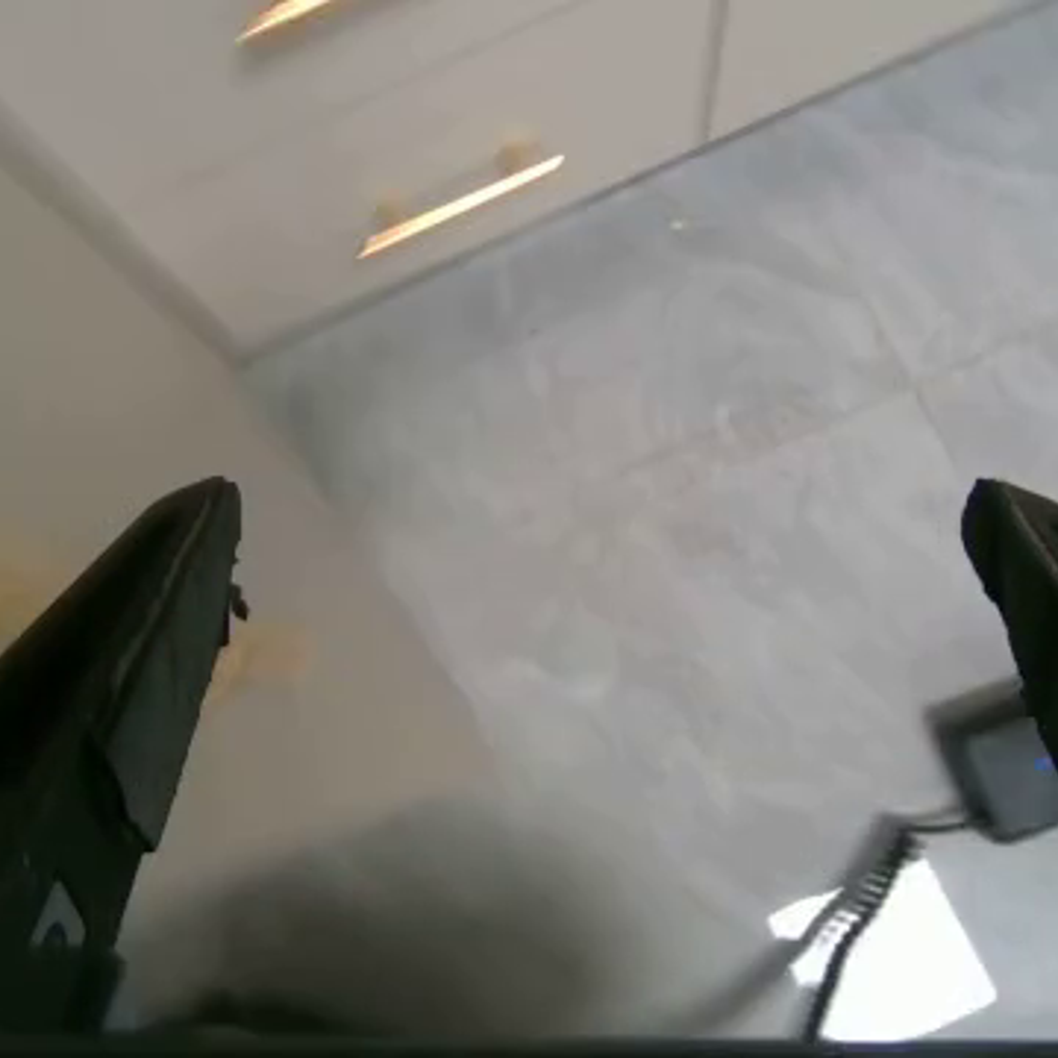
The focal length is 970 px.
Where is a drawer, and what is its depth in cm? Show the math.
Position in the image: (583, 86)
Opposite edges: (187, 283), (702, 45)
Apparent span = sqrt((702 - 187)^2 + (283 - 45)^2) = 567 px
Physical span: about 41.4 cm
Distance = focal length * physical span / apparent span = 970 * 41.4 / 567 = 70.8 cm
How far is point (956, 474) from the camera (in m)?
0.818
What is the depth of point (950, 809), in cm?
75.9
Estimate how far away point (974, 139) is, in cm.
88.9
